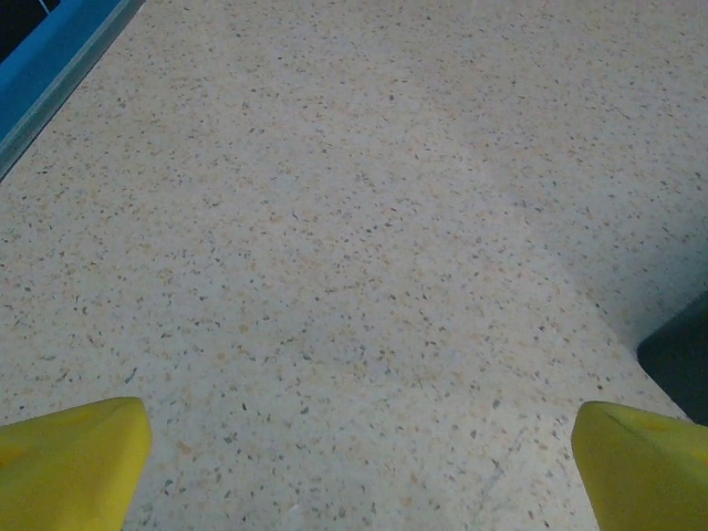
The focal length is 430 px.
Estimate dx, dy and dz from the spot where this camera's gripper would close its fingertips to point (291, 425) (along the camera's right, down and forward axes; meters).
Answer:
(-0.030, 0.041, 0.107)

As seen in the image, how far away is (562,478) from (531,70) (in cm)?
28.7

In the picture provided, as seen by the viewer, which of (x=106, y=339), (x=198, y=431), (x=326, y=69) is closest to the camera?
(x=198, y=431)

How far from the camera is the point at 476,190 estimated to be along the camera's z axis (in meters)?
0.271

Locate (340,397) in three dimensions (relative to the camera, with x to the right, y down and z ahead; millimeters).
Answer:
(-7, 64, 207)

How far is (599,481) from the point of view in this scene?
8.4 cm

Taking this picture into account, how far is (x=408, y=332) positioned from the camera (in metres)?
0.224

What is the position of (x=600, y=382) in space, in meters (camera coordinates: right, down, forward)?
(0.123, 0.059, 0.213)

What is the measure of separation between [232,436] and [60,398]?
0.282 feet

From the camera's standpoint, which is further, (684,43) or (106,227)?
(684,43)

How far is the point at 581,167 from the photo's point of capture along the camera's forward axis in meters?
0.283

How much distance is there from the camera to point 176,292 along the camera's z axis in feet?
0.762

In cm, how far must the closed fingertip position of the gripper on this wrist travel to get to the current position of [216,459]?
12.9

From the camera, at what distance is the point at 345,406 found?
0.205 m

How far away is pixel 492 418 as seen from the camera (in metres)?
0.204

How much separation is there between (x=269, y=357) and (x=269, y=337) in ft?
0.034

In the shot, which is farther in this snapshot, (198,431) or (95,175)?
(95,175)

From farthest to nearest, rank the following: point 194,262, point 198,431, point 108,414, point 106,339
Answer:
point 194,262, point 106,339, point 198,431, point 108,414

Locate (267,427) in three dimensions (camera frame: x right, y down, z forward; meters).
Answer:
(-0.040, 0.076, 0.200)

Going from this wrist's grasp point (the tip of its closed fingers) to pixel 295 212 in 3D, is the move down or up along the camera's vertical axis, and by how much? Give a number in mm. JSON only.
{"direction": "up", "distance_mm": 66}

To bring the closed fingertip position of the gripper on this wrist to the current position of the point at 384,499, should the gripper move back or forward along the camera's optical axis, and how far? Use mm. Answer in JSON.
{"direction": "forward", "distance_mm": 93}

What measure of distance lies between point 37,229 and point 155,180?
0.236 ft

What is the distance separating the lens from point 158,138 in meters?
0.287

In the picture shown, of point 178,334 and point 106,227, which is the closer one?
point 178,334

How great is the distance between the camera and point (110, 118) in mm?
296

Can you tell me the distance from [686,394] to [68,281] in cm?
31.9

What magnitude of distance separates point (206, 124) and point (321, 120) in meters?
0.079
